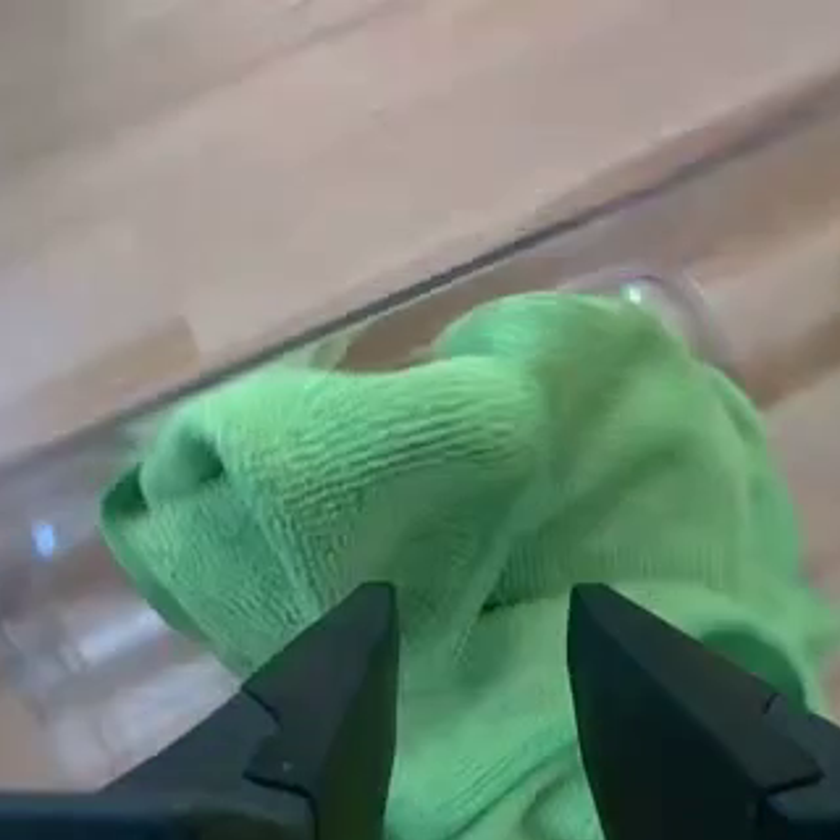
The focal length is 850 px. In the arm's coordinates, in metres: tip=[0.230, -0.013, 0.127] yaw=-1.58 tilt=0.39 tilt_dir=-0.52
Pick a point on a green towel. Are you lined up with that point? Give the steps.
Green towel: at (473, 513)
Where the gripper would land: (412, 575)
Offset right in the picture ~ 0.010 m
Offset up in the picture ~ 0.013 m
Picture right, in the arm's axes = (cos(yaw), sin(yaw)) = (cos(-1.58), sin(-1.58)) = (-0.009, -1.000)
Picture up, in the arm's axes = (-sin(yaw), cos(yaw)) = (1.000, -0.009)
Move = offset right * picture right + offset up * picture up = 0.010 * (-0.009, -1.000) + 0.013 * (1.000, -0.009) = (0.013, -0.010) m
New position = tip + move = (0.230, -0.013) + (0.013, -0.010) = (0.243, -0.023) m
Length of the move = sqrt(0.013**2 + (-0.010)**2) = 0.016 m
Lined up (within 0.02 m)? 0.016 < 0.02, so yes
